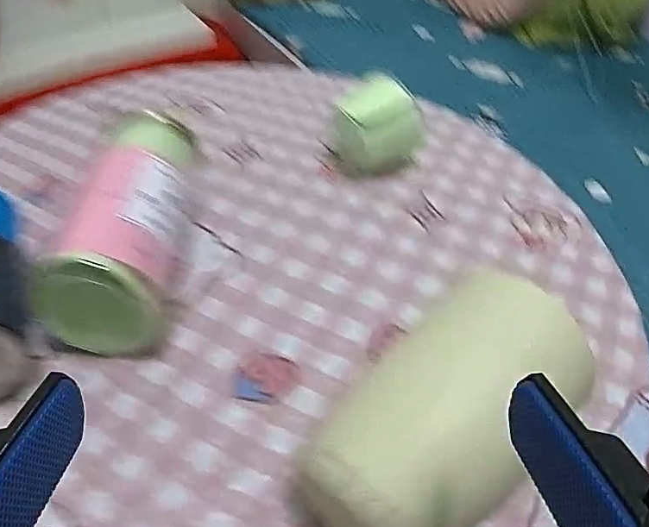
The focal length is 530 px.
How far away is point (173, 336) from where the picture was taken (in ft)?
0.901

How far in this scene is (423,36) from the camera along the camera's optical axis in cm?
130.3

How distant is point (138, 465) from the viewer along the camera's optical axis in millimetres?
222

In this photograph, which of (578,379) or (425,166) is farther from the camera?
(425,166)

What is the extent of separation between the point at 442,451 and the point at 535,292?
72 millimetres

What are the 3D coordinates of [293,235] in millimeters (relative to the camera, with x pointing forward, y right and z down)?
(335, -19, -18)

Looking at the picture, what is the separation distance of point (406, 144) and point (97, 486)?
11.13 inches

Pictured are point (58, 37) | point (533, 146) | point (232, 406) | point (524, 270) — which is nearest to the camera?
point (232, 406)

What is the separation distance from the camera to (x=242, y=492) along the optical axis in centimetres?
21.7

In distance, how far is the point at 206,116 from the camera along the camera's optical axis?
1.427 ft

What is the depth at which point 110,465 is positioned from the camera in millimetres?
220

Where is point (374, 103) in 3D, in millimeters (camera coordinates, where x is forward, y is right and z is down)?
(347, 34, -107)

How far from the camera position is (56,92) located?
124.6 cm

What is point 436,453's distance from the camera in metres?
0.163

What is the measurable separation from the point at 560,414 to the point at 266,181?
303 millimetres

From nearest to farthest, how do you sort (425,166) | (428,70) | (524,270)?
(524,270)
(425,166)
(428,70)

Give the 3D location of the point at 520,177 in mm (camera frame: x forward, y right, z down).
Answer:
(385, 151, -64)

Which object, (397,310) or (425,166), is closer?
(397,310)

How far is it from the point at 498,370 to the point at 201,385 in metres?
0.146

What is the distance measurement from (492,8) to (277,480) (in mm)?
1456

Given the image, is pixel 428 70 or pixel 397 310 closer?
pixel 397 310

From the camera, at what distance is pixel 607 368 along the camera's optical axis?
263 mm

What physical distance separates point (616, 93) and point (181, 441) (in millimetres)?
1309
